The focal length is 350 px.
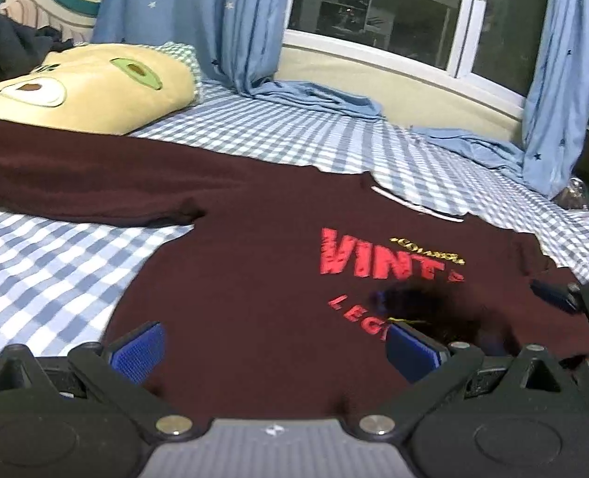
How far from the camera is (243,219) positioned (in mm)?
396

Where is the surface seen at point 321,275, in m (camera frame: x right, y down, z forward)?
(0.028, 0.038, 0.352)

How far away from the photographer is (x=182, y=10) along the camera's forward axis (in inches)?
48.81

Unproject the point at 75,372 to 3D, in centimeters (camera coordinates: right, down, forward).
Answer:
(-5.9, 3.6, 7.4)

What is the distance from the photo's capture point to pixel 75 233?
32.4 centimetres

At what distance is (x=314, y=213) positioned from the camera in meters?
0.47

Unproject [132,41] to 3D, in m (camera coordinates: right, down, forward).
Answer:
(-0.764, -0.954, 1.322)

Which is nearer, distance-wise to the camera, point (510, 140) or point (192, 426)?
point (192, 426)

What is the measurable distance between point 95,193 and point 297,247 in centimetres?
26.2

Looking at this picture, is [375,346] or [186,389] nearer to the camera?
[186,389]

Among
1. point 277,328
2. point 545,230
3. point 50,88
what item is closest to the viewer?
point 277,328

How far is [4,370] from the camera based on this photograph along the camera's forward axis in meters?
0.06

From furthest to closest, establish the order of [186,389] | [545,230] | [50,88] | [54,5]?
1. [54,5]
2. [545,230]
3. [50,88]
4. [186,389]

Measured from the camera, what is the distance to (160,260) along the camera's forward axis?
29.1 centimetres

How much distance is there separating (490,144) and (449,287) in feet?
3.93

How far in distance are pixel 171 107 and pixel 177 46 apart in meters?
0.31

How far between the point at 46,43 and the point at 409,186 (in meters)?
0.98

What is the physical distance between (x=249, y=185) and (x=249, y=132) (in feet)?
1.22

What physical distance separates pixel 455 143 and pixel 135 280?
4.415ft

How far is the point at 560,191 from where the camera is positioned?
1044mm

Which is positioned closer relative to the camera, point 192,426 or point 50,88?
point 192,426

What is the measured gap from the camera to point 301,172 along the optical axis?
57.5cm

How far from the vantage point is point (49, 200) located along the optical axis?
34.4 cm
